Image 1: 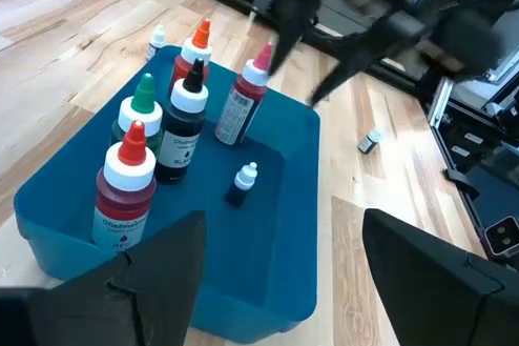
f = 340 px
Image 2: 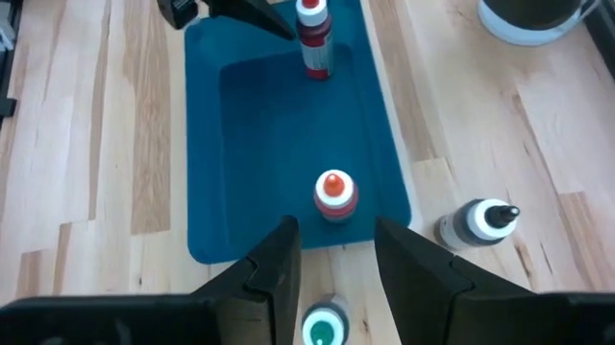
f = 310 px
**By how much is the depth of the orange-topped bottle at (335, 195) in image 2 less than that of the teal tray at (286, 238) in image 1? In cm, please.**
8.4 cm

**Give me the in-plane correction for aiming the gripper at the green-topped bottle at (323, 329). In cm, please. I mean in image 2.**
Left: 0.1 cm; down: 10.9 cm

